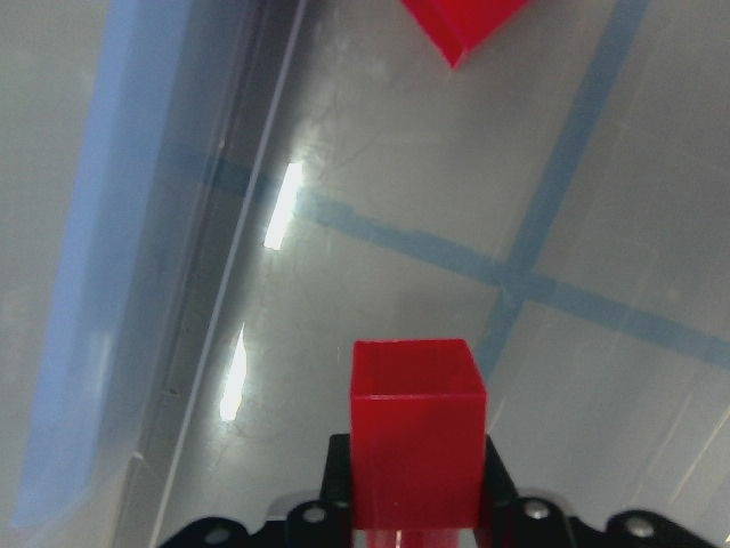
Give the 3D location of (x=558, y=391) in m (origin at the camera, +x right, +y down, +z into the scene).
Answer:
(0.079, 0.048, 0.220)

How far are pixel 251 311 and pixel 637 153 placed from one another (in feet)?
0.541

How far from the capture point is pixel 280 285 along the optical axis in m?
0.220

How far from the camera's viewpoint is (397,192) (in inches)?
8.17

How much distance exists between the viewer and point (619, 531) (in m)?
0.102

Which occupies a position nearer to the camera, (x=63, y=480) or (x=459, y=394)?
(x=459, y=394)

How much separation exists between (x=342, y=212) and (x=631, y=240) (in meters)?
0.113

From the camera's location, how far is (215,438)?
23.8 centimetres

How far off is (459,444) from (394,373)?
2.5 centimetres

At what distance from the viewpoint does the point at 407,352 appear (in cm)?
15.5

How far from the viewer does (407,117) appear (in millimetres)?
201

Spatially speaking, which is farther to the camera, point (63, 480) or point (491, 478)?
point (63, 480)

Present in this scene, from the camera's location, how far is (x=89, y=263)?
8.31 inches

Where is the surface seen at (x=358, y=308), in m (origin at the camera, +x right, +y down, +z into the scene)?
(-0.004, 0.014, 0.219)

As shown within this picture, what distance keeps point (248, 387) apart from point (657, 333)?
172mm

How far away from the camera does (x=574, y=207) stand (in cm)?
20.5

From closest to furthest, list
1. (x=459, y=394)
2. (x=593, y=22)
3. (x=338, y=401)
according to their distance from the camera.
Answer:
(x=459, y=394)
(x=593, y=22)
(x=338, y=401)

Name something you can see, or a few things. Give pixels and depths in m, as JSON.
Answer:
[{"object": "block", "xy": [416, 440], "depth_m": 0.134}]
